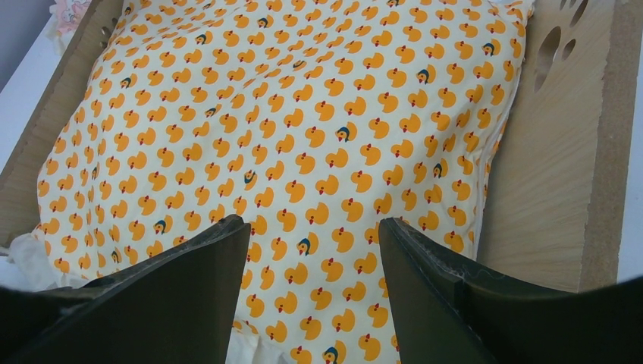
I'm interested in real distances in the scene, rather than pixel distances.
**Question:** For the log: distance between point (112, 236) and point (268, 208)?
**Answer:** 14.9 centimeters

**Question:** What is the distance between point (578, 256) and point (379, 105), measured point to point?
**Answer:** 15.9 centimeters

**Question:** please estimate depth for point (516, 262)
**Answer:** 19.5 centimeters

